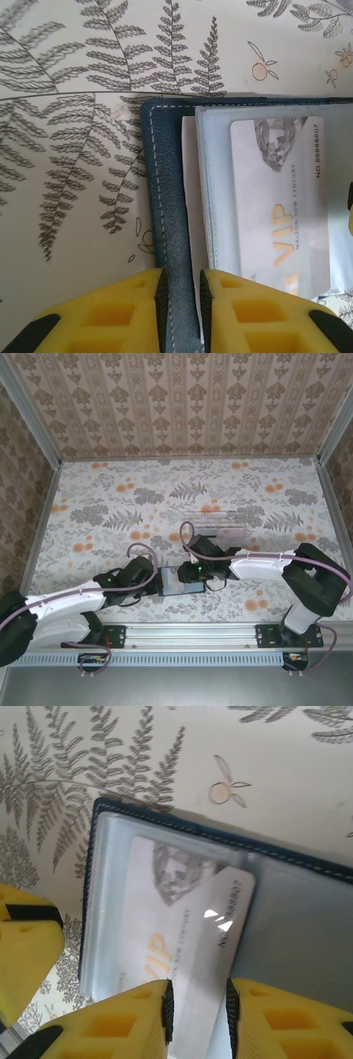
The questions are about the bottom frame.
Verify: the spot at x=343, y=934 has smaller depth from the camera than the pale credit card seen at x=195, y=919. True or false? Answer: True
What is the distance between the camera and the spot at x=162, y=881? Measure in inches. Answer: 4.6 in
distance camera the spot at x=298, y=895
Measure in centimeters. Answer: 9.1 cm
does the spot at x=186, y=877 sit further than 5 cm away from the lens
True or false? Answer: True
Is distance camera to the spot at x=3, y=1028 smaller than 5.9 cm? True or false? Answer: False
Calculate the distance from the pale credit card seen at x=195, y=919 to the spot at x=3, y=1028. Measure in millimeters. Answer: 85 mm
